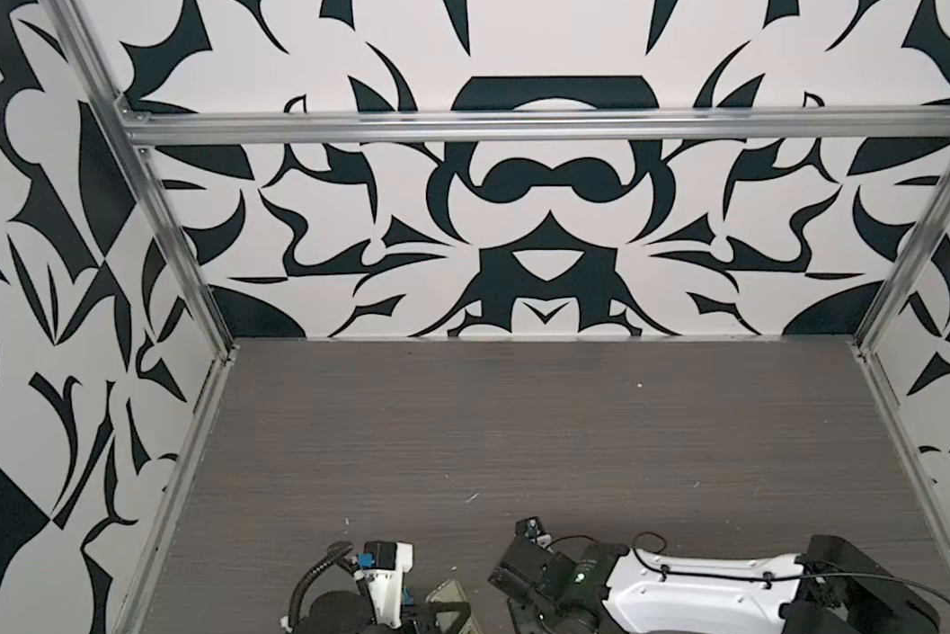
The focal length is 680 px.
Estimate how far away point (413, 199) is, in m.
1.06
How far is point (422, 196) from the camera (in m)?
1.05
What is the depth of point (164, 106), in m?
0.94
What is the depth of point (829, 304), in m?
1.21
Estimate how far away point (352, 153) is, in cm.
99.5
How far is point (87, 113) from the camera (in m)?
0.90
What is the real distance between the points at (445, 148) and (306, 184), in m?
0.22
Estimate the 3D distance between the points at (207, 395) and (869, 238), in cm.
116.6
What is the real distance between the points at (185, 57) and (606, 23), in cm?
54.2
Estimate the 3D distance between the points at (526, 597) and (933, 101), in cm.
87.1
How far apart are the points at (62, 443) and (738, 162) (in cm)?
100.5
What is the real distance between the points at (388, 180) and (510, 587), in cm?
65.2
